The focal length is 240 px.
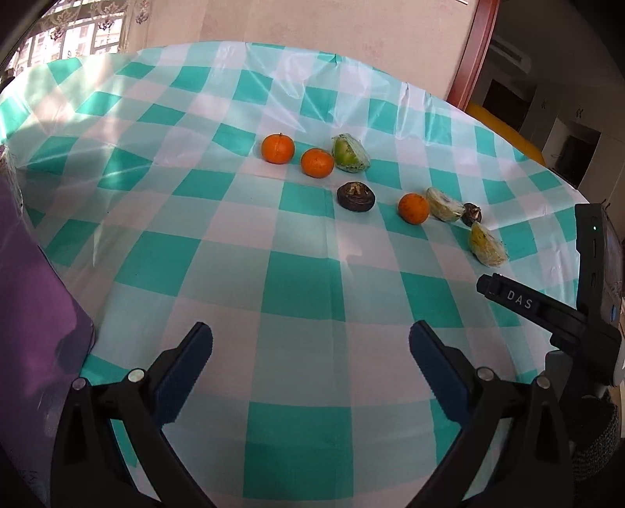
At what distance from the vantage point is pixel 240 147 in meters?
0.298

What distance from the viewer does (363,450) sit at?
98mm

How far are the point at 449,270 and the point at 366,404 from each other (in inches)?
6.79

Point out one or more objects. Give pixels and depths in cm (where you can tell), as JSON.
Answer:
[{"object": "checked tablecloth", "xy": [296, 281], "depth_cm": 17.3}, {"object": "purple box", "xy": [31, 312]}, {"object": "dark round fruit", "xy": [356, 197], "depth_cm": 24.7}, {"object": "smaller dark fruit", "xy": [472, 214], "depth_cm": 30.5}]

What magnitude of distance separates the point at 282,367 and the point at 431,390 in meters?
0.101

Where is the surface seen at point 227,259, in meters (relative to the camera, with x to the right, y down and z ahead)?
(-0.063, 0.002, 0.171)

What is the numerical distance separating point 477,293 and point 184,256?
0.922 ft

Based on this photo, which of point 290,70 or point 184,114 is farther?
point 290,70

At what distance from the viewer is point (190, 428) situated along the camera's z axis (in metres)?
0.088

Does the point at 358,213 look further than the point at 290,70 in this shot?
No

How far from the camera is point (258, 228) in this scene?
0.204 metres

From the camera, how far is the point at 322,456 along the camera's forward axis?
9.3cm

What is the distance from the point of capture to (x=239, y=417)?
100 millimetres

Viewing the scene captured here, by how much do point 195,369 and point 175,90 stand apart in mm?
398

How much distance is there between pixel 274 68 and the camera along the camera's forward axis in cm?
29.9

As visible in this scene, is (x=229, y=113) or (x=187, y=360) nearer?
(x=187, y=360)

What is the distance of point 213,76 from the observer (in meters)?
0.287

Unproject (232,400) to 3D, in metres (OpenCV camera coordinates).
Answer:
(-0.042, 0.076, 0.106)
